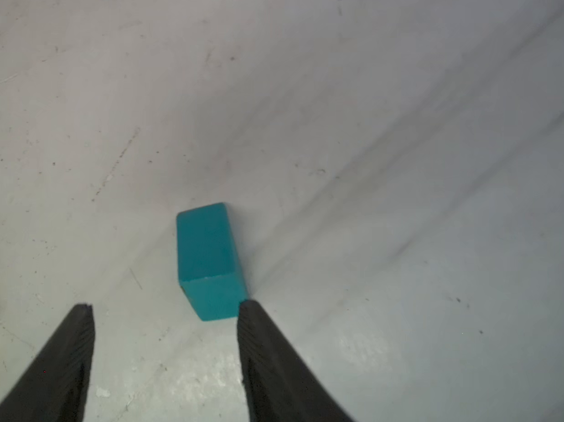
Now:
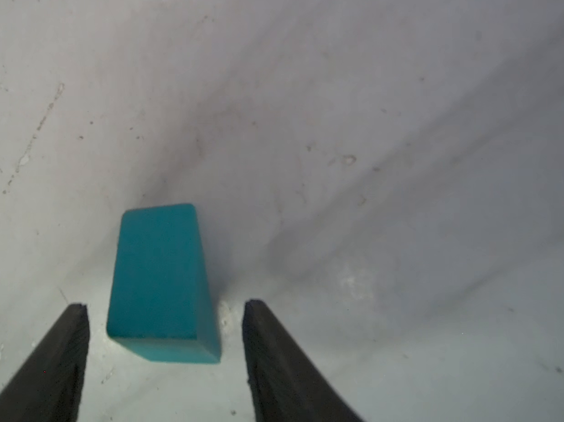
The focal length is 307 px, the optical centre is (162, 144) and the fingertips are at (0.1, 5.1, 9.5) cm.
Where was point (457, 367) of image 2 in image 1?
[400, 304]
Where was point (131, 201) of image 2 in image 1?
[184, 204]
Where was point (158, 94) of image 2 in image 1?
[202, 133]
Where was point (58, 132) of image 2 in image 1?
[134, 158]
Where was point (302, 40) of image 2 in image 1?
[288, 102]
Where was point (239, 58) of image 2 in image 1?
[252, 112]
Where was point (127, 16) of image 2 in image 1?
[182, 87]
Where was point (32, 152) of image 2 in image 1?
[115, 172]
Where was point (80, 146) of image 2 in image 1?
[150, 167]
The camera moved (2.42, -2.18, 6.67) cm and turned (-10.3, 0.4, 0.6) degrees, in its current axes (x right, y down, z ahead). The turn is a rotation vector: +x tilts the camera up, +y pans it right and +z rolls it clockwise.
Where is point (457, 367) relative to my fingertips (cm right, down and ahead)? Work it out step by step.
Same point in image 1: (400, 304)
Lens distortion: small
With the camera's turn undone = (400, 304) rotated by (10.3, -0.4, -0.6) degrees = (381, 236)
Disparity in y = 236 - 367 = -131 px
Pixels from centre = 236 - 144 = 92 px
Depth = (focal length * move down - pixels from centre * move ahead) / disparity = (307 * (-2.18) - 92 * 6.67) / (-131) = (-669.26 - 613.64) / (-131) = -1282.9 / (-131) = 9.8 cm
Right of the camera ~ 9.4 cm
Down from the camera ~ 6.7 cm
Offset = (right, down, depth) - fingertips = (9.4, 6.7, 9.8) - (0.1, 5.1, 9.5) = (9.3, 1.6, 0.3) cm
Between the fingers? no
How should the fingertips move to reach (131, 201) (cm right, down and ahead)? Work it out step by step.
Same point in image 1: (184, 204)
Lens distortion: small
With the camera's turn undone = (184, 204) rotated by (10.3, -0.4, -0.6) degrees = (182, 148)
Disparity in y = 148 - 201 = -53 px
Pixels from centre = 148 - 144 = 4 px
Depth = (focal length * move down - pixels from centre * move ahead) / disparity = (307 * (-2.18) - 4 * 6.67) / (-53) = (-669.26 - 26.68) / (-53) = -695.94 / (-53) = 13.1 cm
Right of the camera = (x - centre x) * depth / focal length = (131 - 162) * 13.1 / 307 = -1.3 cm
Down from the camera = (y - centre y) * depth / focal length = (201 - 144) * 13.1 / 307 = 2.4 cm
Offset = (right, down, depth) - fingertips = (-1.3, 2.4, 13.1) - (0.1, 5.1, 9.5) = (-1.4, -2.7, 3.6) cm
Between the fingers? no
